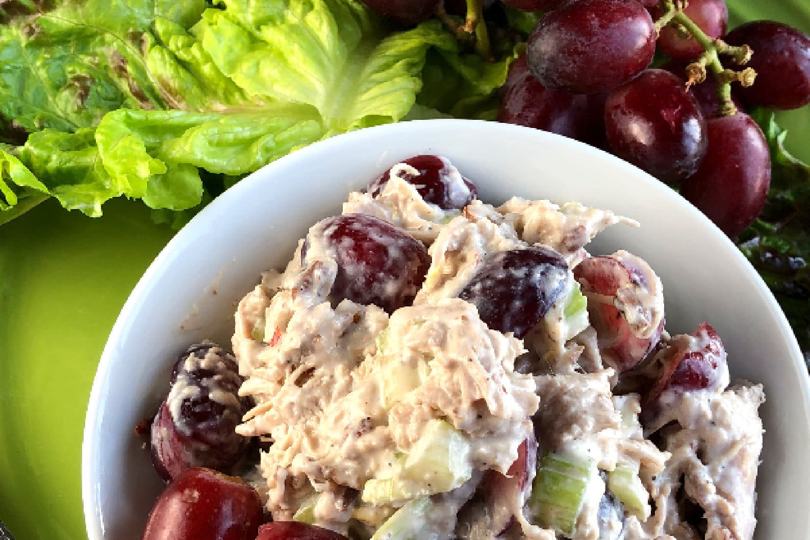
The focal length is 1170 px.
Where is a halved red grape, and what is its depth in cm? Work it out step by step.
Pixel: (200, 414)
Endpoints: (177, 474), (216, 345)
Span in the image = √((216 - 177)² + (474 - 345)²) = 135 px
Real span ≈ 2.4 cm
Depth = focal length × real span / span in the image = 1170 × 2.4 / 135 = 20.8 cm
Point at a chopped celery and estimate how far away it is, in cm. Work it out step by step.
Pixel: (424, 467)
Endpoints: (365, 502), (468, 442)
Span in the image = √((468 - 365)² + (502 - 442)²) = 119 px
Real span ≈ 1.8 cm
Depth = focal length × real span / span in the image = 1170 × 1.8 / 119 = 17.7 cm
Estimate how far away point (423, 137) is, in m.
0.217
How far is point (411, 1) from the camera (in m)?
0.241
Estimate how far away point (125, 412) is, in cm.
20.7
